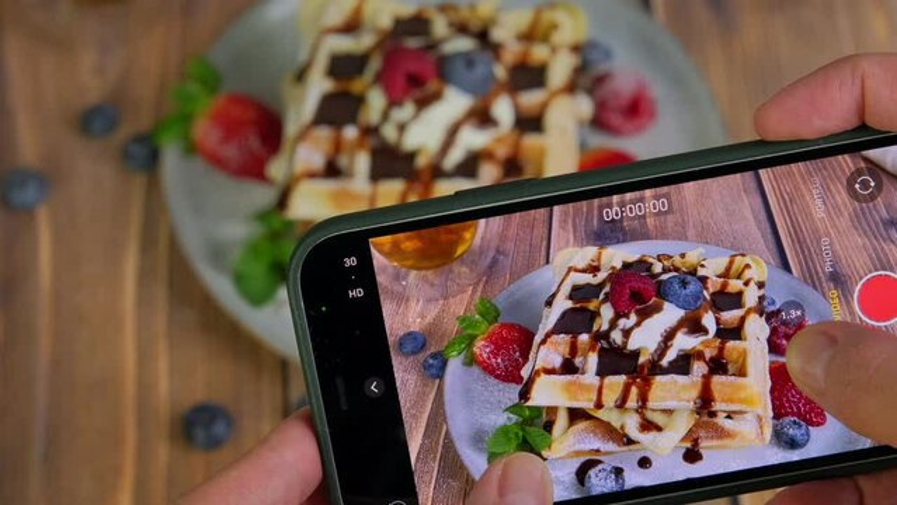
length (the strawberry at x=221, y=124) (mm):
42
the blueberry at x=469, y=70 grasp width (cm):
1.9
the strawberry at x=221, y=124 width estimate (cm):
2.7
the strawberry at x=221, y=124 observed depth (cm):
54.4
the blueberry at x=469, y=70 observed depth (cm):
52.0
